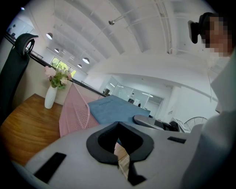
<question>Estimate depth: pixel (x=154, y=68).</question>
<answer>It's roughly 1.55m from the lens.</answer>
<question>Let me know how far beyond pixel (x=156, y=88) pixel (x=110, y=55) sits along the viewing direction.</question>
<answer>0.53m.</answer>
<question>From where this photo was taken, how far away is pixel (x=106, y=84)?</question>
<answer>It's about 3.55m away.</answer>
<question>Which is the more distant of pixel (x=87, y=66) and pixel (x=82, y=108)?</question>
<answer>Pixel (x=87, y=66) sits farther back.</answer>
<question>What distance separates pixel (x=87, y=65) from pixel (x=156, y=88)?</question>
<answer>It comes to 6.67m.</answer>
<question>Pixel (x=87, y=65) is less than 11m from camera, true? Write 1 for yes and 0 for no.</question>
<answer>1</answer>
